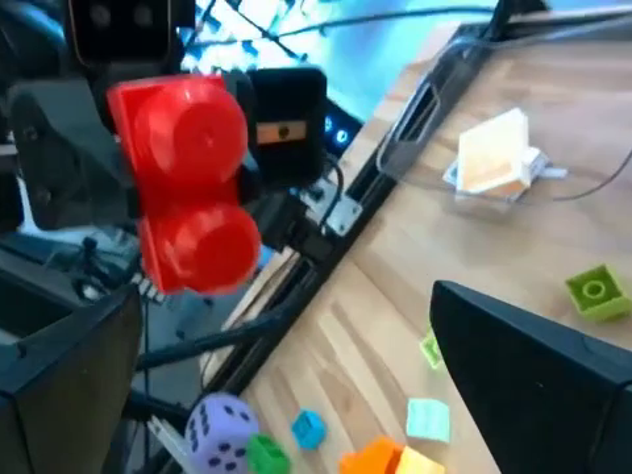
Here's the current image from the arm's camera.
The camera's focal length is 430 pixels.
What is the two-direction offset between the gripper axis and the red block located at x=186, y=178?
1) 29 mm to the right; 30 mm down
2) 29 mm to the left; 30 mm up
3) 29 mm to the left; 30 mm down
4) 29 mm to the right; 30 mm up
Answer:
2
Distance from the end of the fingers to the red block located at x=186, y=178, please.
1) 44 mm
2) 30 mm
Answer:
1
